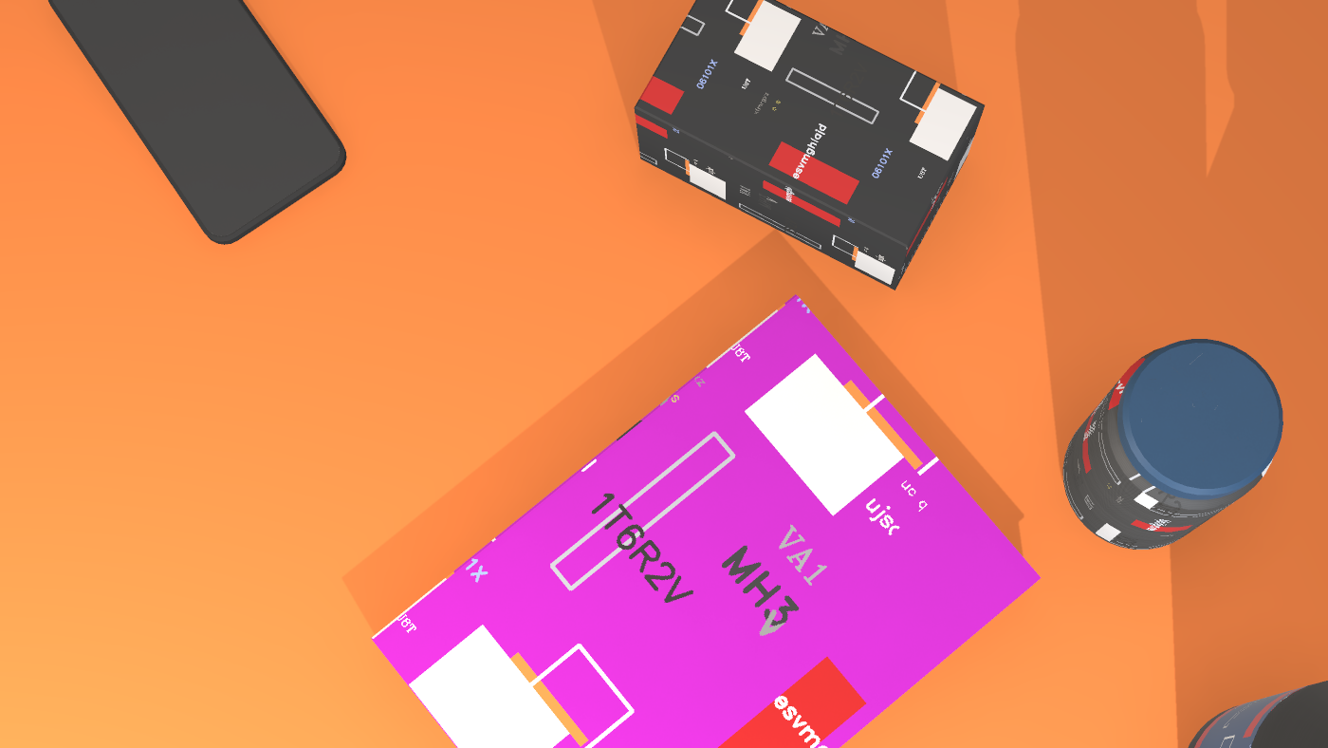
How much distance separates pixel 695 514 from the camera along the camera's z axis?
91.3 cm

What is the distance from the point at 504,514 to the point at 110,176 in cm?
23.2

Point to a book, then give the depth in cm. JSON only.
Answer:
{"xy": [718, 572], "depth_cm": 90.8}

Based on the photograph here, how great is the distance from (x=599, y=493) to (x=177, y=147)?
9.61 inches

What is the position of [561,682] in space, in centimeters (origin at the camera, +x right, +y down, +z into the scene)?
(-4.2, 12.5, 90.0)

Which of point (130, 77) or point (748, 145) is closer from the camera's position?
point (748, 145)

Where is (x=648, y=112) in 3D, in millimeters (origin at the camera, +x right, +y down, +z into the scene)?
(-6, -106, 902)

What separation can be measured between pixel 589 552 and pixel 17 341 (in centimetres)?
27.0

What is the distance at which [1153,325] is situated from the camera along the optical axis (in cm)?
94.9

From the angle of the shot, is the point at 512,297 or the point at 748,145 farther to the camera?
the point at 512,297

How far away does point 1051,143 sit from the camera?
38.09 inches

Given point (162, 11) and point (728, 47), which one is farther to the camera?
point (162, 11)

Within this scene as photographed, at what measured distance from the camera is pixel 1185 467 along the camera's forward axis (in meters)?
0.798

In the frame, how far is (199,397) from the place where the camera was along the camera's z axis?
95.4cm

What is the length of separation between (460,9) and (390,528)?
23.4cm

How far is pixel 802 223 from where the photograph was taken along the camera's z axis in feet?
3.060

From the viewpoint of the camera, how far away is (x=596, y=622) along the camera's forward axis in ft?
2.968

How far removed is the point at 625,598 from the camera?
0.906 m
